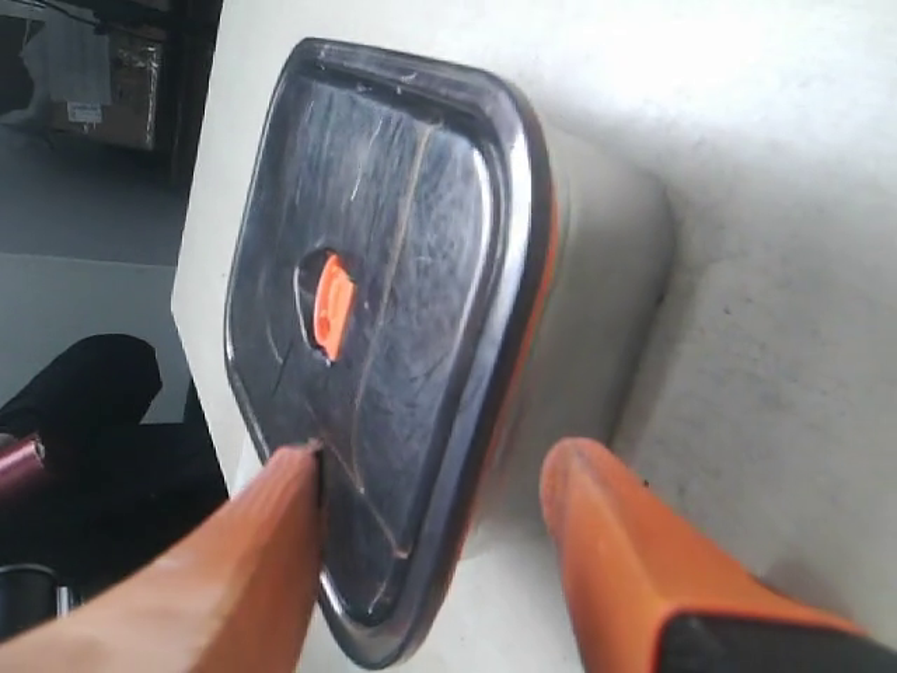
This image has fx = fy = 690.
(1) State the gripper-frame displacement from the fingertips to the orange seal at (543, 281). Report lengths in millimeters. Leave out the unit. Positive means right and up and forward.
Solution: 21, 27, 34
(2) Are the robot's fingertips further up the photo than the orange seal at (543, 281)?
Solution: no
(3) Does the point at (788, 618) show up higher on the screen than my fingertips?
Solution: no
